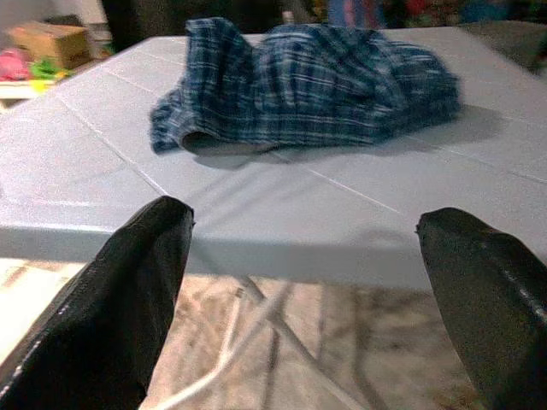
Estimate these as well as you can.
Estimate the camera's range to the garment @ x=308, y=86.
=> 11.5 in
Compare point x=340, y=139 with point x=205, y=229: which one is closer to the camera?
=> point x=205, y=229
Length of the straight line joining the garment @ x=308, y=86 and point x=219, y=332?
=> 33.2 in
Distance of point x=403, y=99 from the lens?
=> 11.4 in
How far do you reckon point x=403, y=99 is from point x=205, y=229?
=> 7.7 in
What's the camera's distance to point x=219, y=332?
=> 38.2 in
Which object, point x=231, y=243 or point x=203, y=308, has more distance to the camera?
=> point x=203, y=308
